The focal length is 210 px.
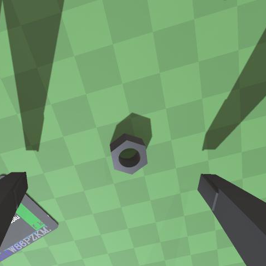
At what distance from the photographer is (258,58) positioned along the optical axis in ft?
0.401

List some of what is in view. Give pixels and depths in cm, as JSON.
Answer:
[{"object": "nut", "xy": [131, 161], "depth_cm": 12.8}]

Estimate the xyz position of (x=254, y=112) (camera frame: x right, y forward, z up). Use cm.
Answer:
(6.7, 13.4, 1.2)

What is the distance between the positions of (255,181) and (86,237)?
0.120 m

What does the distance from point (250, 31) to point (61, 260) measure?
7.47 inches

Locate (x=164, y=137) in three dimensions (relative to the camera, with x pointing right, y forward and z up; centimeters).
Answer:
(1.7, 13.1, -0.3)

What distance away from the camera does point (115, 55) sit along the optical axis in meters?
0.108

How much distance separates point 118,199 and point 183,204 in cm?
4.5

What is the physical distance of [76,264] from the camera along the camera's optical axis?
162 mm

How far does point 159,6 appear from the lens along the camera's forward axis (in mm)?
104

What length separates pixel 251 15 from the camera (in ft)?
0.371

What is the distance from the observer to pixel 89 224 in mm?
148

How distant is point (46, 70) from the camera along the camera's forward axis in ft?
0.344

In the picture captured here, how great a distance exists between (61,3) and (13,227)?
0.142 metres

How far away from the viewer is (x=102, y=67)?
0.109 meters
